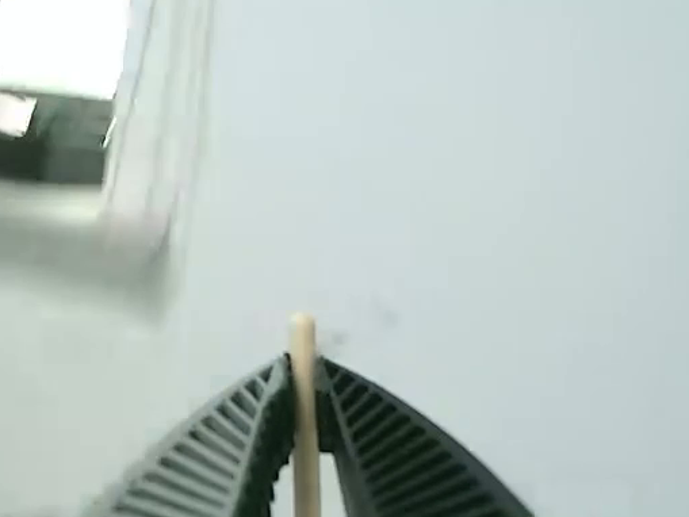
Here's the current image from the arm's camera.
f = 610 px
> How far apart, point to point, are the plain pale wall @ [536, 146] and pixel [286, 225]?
about 17.3 cm
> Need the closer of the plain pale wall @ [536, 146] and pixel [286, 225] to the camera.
the plain pale wall @ [536, 146]
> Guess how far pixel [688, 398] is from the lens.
about 35.8 cm
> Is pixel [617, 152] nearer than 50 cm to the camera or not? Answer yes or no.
yes
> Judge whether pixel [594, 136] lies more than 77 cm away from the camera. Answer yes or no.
no
